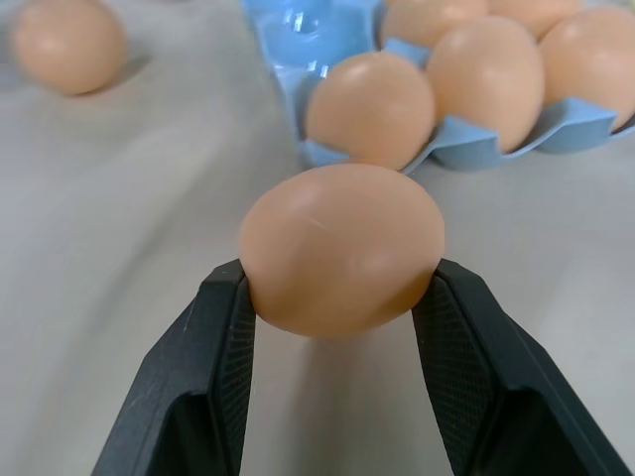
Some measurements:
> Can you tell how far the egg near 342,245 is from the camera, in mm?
77 mm
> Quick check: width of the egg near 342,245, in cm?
4.4 cm
